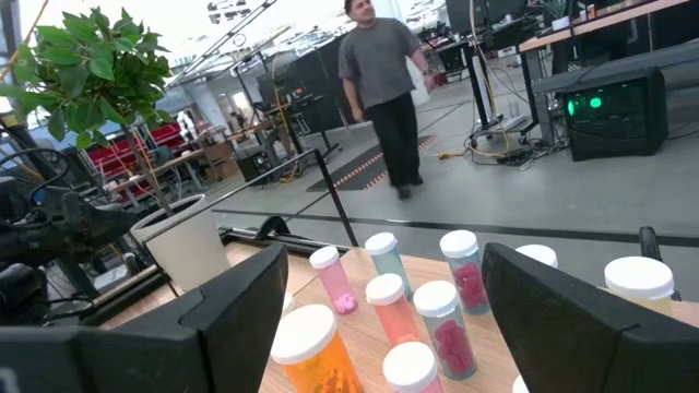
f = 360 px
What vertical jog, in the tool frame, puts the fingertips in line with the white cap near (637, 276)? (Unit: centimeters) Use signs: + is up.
-3.8

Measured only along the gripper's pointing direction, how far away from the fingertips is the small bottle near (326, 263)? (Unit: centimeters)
17.9

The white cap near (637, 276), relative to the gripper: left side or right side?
right

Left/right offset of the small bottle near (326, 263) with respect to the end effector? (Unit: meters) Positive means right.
-0.037

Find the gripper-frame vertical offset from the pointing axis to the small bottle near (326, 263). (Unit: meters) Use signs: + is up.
-0.108

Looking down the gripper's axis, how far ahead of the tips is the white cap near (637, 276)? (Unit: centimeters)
4.9

